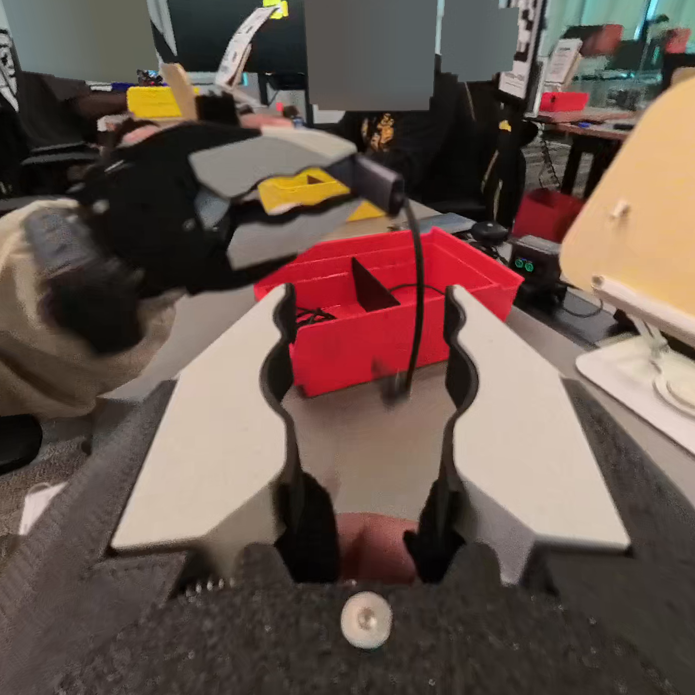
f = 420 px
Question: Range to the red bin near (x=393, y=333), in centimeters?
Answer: The red bin near (x=393, y=333) sits about 46.0 centimeters away.

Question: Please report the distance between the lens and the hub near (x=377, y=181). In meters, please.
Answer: 0.225 meters from the camera.

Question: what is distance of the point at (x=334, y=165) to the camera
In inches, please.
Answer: Approximately 9.4 inches.

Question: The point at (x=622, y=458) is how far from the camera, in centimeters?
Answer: Its depth is about 7.2 centimeters.

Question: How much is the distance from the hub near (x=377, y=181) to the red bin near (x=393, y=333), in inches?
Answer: My estimate is 9.8 inches.

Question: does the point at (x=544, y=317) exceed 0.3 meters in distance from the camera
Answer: Yes

